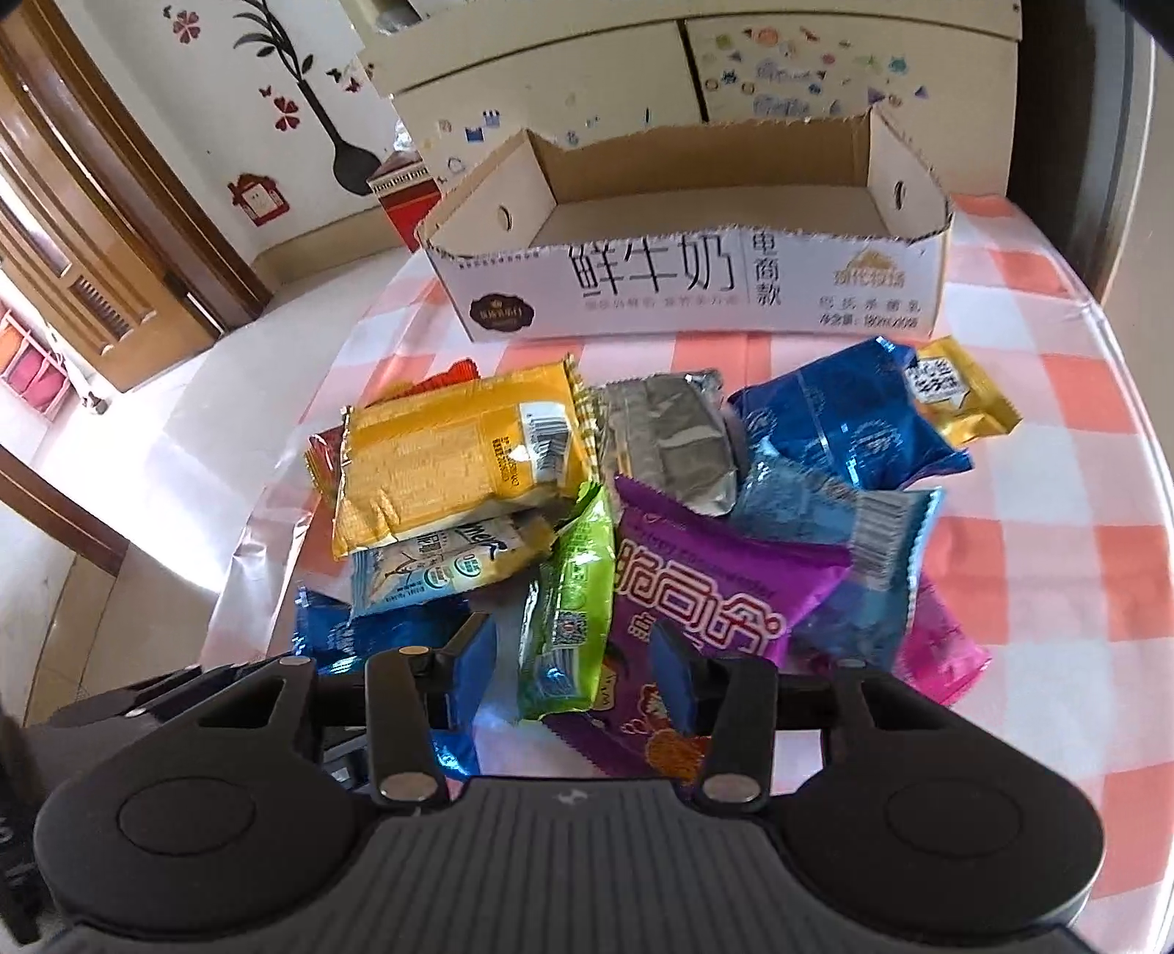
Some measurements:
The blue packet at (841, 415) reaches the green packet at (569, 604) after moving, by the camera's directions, 10.0 centimeters to the left, 6.5 centimeters down and 0.6 centimeters back.
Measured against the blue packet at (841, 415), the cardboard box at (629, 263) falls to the left in the image.
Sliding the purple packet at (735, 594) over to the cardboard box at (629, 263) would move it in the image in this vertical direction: up.
